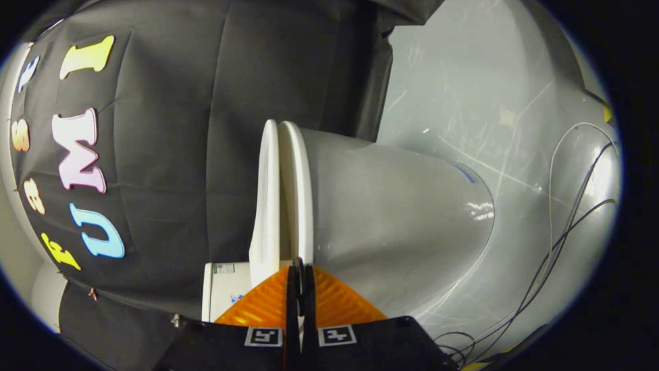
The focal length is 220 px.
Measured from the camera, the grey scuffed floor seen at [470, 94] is 38.2 centimeters away.
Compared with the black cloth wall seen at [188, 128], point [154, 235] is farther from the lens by 9.4 centimeters.
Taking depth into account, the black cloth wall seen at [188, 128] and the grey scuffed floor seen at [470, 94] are 78.1 centimeters apart.
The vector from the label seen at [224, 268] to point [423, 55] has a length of 84.5 centimeters.
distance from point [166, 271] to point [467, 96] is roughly 130.9 centimeters
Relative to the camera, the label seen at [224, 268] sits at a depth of 44.9 centimeters.
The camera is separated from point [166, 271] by 74.1 centimeters.
